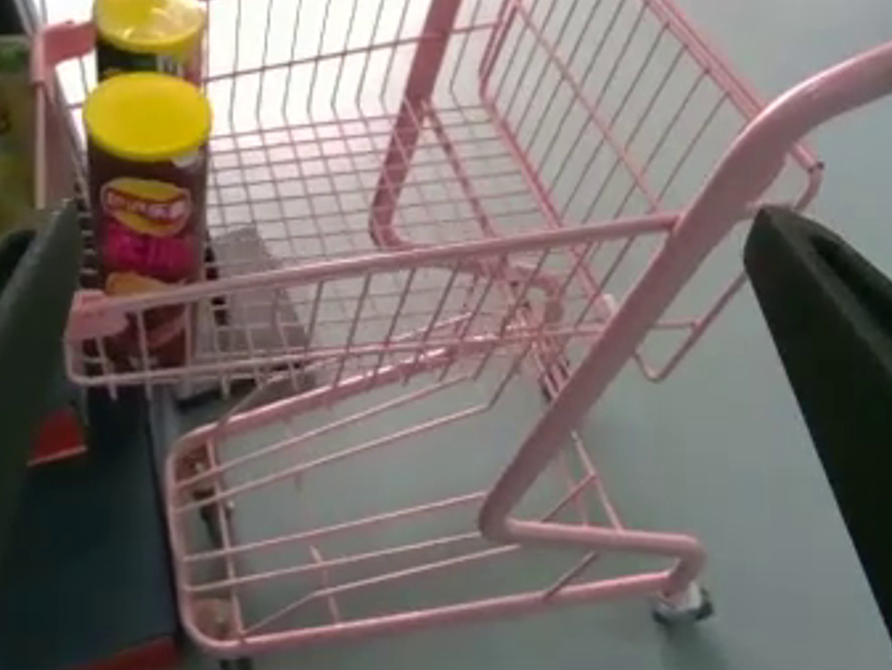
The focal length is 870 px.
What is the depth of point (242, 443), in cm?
123.3
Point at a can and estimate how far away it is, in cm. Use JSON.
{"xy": [149, 14], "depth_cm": 53.1}
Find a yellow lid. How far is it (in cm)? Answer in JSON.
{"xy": [149, 107], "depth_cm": 46.9}
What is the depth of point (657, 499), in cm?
124.0
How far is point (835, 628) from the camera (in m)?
1.120
